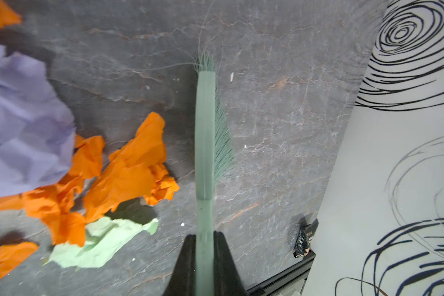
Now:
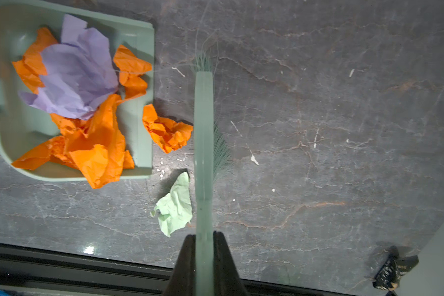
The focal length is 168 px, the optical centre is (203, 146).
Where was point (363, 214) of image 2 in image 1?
[275, 205]
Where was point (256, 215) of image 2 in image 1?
[170, 259]
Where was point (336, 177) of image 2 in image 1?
[244, 184]
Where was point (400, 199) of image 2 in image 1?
[298, 180]
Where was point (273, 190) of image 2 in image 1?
[182, 224]
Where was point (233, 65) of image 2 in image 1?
[61, 87]
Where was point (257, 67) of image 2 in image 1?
[105, 85]
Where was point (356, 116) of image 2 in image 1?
[247, 120]
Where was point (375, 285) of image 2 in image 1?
[295, 255]
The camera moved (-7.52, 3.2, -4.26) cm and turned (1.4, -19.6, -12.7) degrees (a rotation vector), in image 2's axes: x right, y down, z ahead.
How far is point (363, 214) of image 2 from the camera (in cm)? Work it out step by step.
In image 1: (275, 205)
Lens distortion: small
With the camera's turn undone = (275, 205) rotated by (-1.4, 19.6, 12.7) degrees = (338, 249)
Parallax in y = 249 - 214 = 35 px
Pixels from centre = 249 - 146 = 103 px
Depth = (focal length · move down - pixels from centre · move ahead) / parallax = (168 · 3.2 - 103 · (-4.26)) / 35 = (537.6 - (-438.78)) / 35 = 976.38 / 35 = 27.9 cm
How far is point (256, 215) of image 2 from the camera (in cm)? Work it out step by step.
In image 1: (170, 259)
Lens distortion: small, but non-square pixels can throw off triangulation
Depth by eye ≈ 24.3 cm
